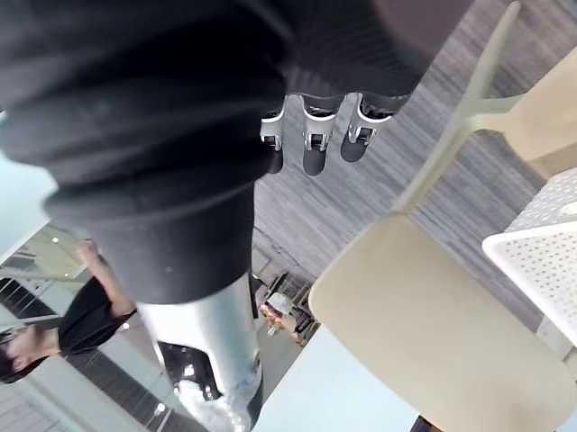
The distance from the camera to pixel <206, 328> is 6.1 cm.
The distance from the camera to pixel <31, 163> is 4.7 cm.
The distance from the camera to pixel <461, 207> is 102.2 cm.
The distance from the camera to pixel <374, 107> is 13.1 cm.
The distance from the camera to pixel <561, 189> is 32.0 cm.
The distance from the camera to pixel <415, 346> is 37.7 cm.
